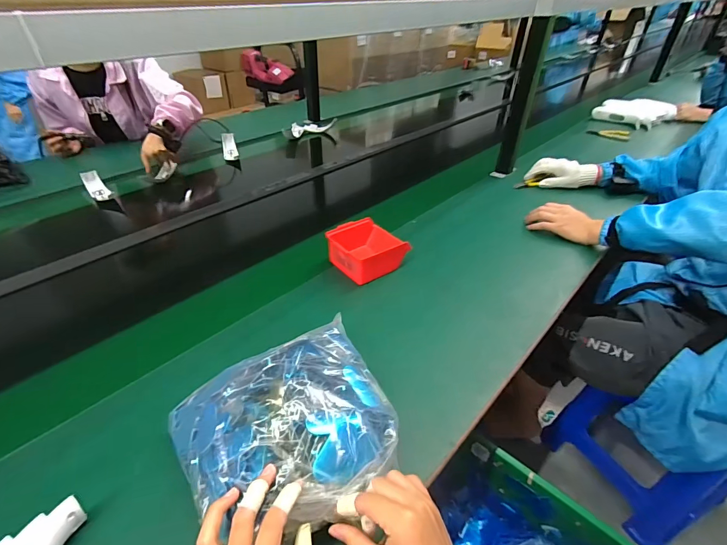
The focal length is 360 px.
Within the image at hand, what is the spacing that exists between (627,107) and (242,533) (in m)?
2.050

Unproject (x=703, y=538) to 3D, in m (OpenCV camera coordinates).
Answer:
(1.072, 0.844, 1.173)

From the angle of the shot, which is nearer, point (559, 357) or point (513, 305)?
point (513, 305)

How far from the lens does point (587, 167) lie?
105.3cm

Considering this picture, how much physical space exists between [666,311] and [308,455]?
0.888 meters

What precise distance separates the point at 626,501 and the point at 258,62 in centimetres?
241.4

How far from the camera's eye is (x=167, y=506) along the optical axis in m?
0.420

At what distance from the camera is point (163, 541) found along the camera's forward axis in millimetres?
397

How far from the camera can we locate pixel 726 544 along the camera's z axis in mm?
1129

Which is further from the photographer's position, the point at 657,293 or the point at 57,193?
the point at 57,193

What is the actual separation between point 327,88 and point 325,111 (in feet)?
0.495

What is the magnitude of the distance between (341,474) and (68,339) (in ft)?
6.662

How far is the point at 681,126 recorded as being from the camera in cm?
153.7

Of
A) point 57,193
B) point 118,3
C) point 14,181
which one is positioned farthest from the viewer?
point 57,193

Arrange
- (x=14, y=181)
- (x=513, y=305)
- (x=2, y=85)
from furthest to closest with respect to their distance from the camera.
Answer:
(x=2, y=85), (x=14, y=181), (x=513, y=305)

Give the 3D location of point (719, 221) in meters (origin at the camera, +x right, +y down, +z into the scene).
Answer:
(0.565, -0.079, 0.612)

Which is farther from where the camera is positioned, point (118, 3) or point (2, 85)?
point (2, 85)

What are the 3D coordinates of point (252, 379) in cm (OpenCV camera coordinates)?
(-12.8, 12.3, 40.6)

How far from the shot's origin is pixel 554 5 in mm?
897

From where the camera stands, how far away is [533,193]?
1.042 m

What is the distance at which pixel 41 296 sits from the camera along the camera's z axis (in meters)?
1.614

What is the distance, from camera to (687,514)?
2.974 feet

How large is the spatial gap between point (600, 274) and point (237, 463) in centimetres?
109.8
